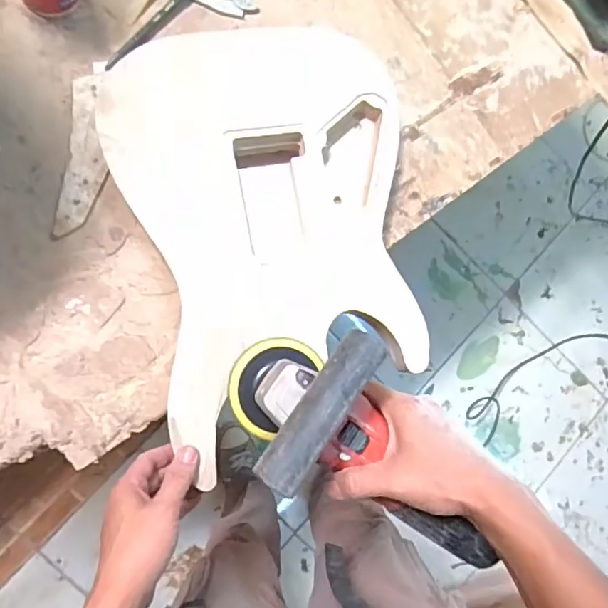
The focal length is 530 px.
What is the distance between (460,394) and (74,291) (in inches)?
39.19

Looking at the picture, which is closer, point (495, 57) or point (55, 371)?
point (55, 371)

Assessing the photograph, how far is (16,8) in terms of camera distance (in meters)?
0.560

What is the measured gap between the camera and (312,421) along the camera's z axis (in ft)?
1.170

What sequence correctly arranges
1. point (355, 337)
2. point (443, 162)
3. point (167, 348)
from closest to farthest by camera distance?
1. point (355, 337)
2. point (167, 348)
3. point (443, 162)

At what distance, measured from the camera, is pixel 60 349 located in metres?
0.536

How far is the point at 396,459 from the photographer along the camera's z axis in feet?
1.335

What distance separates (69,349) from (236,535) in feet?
1.350

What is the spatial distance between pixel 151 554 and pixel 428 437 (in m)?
0.239

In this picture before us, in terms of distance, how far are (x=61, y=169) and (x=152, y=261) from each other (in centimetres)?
13.4

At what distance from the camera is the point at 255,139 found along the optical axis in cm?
54.2

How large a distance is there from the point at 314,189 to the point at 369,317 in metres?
0.146

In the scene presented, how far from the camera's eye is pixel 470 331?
1.336 meters

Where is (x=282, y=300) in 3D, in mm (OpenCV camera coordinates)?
(-21, -3, 532)

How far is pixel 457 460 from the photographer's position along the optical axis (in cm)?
40.2

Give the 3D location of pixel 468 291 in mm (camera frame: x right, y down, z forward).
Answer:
(415, -32, 1344)

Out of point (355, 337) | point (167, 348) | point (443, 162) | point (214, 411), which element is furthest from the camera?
point (443, 162)

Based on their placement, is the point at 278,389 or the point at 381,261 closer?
the point at 278,389

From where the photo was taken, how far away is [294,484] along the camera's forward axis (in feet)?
1.140

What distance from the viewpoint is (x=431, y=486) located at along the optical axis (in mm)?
391

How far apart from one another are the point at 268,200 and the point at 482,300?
0.945 metres

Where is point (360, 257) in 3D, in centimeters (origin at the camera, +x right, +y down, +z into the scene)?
(5.8, -4.8, 54.6)

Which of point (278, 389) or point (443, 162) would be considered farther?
point (443, 162)
